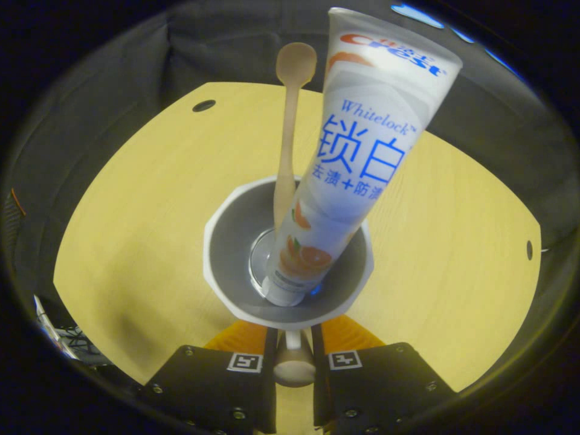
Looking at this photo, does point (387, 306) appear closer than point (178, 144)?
Yes

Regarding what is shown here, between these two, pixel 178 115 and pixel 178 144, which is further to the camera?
pixel 178 115

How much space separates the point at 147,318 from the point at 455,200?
0.49 m

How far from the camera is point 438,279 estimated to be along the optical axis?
182 mm

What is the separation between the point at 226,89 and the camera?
0.36 metres

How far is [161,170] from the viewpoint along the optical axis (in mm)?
262

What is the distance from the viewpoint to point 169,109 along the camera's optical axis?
343mm

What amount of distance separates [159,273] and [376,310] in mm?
267

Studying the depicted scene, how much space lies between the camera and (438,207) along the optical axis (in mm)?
221

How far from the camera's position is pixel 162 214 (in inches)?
9.09

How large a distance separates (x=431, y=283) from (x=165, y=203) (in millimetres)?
378

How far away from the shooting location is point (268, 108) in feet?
1.03

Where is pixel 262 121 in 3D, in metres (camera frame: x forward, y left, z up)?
(0.297, 0.048, 0.190)

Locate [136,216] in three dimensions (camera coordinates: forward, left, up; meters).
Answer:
(0.230, 0.238, 0.004)

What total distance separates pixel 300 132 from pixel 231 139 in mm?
112

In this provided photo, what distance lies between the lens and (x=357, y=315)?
17.8 centimetres

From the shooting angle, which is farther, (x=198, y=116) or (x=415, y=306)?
(x=198, y=116)

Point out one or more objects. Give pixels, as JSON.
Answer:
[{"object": "wooden toothbrush", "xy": [287, 139]}, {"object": "white cup", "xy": [219, 266]}, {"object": "white toothpaste tube", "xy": [367, 157]}]
